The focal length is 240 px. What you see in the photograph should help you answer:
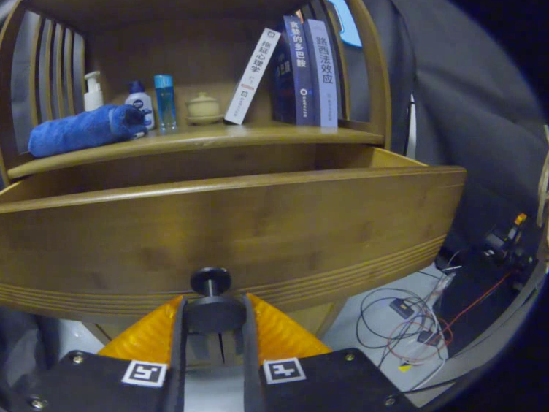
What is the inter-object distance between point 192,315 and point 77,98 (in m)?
0.56

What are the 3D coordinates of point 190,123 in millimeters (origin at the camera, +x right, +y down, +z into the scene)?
(-172, -205, 463)

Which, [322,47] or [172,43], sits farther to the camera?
[172,43]

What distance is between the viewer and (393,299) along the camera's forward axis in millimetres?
776

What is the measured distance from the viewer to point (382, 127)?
0.31 meters

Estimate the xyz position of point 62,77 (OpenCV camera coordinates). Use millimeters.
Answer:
(-399, -314, 265)

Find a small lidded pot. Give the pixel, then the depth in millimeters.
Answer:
[204,107], 430 millimeters

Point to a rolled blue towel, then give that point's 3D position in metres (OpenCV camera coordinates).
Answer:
[85, 129], at (-0.238, -0.121, 0.225)

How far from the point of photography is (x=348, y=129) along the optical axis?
372 millimetres

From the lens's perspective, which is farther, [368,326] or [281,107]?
[368,326]

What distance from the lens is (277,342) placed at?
0.09 meters

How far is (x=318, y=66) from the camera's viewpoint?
0.34 meters

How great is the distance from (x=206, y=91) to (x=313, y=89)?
0.28 meters

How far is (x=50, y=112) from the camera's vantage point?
9.81 inches

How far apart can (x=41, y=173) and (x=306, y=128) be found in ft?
1.31

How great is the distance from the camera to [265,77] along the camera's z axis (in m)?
0.52

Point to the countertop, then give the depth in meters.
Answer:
[211,139], 0.245 meters

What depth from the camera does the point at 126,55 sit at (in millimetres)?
389

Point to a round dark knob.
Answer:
[212, 299]

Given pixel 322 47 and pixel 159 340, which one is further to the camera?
pixel 322 47

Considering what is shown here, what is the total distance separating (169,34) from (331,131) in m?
0.49
